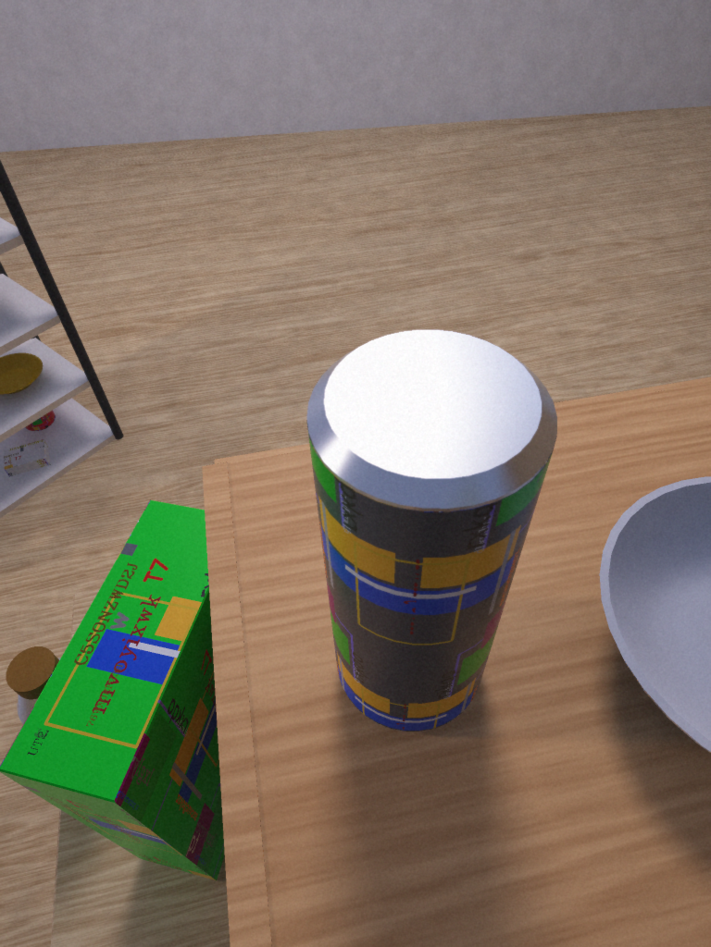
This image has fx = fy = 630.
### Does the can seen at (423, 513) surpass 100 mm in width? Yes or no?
No

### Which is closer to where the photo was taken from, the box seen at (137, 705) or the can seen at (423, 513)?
The can

